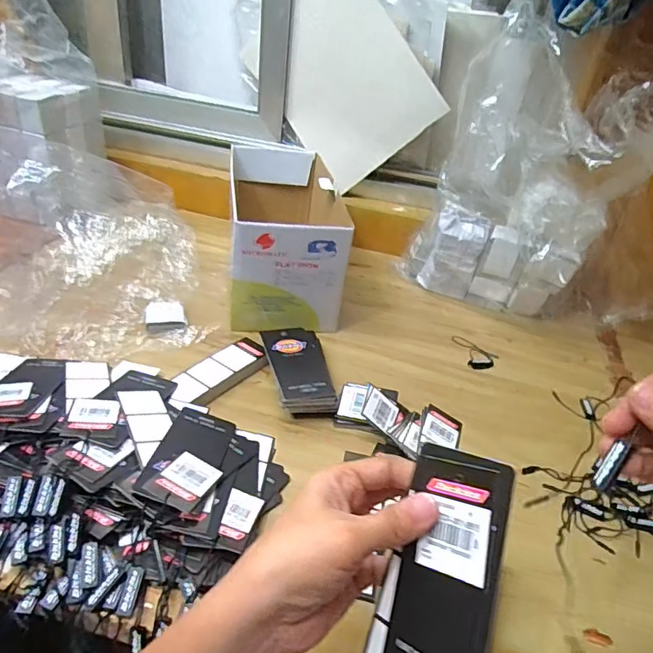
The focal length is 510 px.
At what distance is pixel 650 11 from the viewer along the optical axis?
0.574 meters

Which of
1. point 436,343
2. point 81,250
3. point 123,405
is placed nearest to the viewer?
point 123,405

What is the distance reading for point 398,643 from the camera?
0.790 ft

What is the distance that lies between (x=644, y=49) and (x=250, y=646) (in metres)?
0.704

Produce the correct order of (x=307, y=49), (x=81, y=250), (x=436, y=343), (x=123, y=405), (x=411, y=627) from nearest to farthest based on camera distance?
(x=411, y=627) < (x=123, y=405) < (x=81, y=250) < (x=436, y=343) < (x=307, y=49)

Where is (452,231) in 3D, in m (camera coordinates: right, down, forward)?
(0.163, -0.123, 0.655)

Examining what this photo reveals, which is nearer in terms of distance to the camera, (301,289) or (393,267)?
(301,289)

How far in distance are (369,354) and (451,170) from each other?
25.1 centimetres

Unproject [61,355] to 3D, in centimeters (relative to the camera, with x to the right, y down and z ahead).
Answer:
(-26.4, 2.9, 50.3)

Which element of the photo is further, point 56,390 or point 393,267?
point 393,267

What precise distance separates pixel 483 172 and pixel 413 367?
24.8 cm

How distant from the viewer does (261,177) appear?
29.08 inches

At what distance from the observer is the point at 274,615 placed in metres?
0.219

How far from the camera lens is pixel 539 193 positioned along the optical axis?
57.3cm

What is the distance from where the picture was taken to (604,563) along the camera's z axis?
0.390 m

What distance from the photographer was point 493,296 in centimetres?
68.2

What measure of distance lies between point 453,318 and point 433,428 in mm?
234

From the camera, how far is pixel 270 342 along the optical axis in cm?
51.8

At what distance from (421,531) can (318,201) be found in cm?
61.7

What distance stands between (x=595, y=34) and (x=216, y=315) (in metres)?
0.597

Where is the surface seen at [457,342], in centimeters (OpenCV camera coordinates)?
(16.1, 2.0, 62.1)

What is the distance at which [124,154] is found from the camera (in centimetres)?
81.5

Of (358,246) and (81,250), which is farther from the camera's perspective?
(358,246)
